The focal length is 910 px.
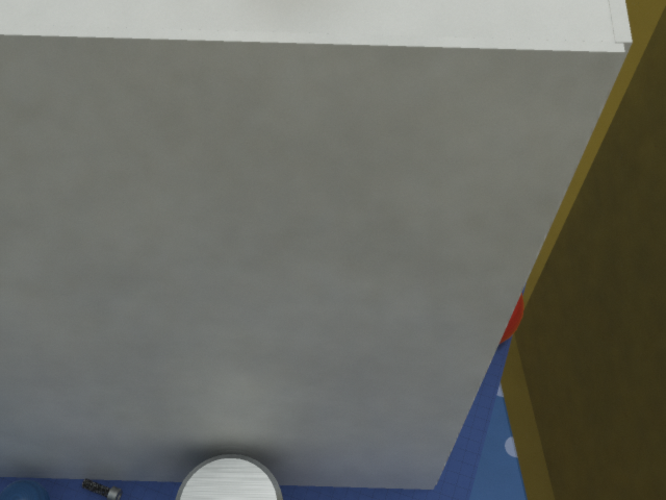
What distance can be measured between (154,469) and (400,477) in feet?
0.619

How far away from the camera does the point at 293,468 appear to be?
0.683 m

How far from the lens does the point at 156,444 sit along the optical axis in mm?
638

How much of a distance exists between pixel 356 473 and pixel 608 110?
1.502 metres

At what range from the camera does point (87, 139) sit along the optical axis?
1.037 feet

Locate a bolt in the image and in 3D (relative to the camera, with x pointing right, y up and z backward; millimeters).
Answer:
(102, 490), at (-182, -189, -716)

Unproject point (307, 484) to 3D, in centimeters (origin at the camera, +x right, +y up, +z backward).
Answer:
(-2.0, -18.8, -72.6)

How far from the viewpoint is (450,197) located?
34.3cm

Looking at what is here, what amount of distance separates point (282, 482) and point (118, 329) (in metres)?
0.306

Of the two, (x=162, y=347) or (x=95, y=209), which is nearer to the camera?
(x=95, y=209)

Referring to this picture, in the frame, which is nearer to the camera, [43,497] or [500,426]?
[43,497]

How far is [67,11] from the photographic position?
0.275 meters

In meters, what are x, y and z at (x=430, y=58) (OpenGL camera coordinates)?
(0.029, 0.058, -0.275)

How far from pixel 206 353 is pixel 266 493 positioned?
0.171 metres

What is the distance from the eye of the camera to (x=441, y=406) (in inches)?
21.75

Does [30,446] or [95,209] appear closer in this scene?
[95,209]

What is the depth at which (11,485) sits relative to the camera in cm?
69.2

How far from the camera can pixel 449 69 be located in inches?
10.97
